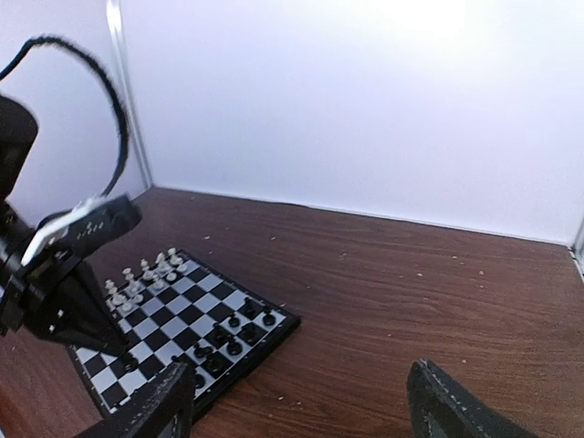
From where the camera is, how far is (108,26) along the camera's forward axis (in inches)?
25.82

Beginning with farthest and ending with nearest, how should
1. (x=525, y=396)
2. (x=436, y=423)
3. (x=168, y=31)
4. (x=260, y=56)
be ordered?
(x=168, y=31), (x=260, y=56), (x=525, y=396), (x=436, y=423)

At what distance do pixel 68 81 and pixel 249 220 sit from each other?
61.1 cm

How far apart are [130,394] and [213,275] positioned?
237 millimetres

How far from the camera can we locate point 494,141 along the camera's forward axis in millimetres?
491

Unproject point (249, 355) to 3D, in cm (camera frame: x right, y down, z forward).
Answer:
(-5.7, 16.8, 34.7)

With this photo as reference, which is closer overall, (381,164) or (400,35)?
(400,35)

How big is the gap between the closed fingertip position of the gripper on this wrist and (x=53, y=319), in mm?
214

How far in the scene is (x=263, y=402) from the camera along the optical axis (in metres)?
0.305

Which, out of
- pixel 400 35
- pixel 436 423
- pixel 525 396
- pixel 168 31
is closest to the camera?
pixel 436 423

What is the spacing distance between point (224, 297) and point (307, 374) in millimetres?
173

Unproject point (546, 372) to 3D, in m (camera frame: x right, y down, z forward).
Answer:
(0.319, 0.200, 0.271)

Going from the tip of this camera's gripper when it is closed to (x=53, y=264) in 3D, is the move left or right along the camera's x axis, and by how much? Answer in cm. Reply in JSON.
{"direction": "left", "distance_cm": 18.1}

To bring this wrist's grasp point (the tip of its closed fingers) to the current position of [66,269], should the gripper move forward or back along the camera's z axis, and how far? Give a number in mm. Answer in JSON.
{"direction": "forward", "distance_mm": 94}

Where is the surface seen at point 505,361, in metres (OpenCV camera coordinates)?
(0.266, 0.185, 0.303)

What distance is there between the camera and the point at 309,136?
64.7cm

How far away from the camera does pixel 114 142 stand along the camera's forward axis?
788mm

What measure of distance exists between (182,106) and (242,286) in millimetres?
534

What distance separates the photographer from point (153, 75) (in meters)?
0.731

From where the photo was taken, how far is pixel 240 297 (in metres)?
0.437

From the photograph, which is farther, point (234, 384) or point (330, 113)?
point (330, 113)

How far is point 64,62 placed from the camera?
57.0 cm

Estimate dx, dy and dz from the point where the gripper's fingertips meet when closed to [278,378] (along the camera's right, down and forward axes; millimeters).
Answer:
(-23, 138, 242)

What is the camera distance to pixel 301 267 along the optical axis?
514 mm

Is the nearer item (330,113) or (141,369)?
(141,369)

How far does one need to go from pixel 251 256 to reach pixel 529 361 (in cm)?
47.7

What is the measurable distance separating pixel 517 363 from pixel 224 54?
78.9cm
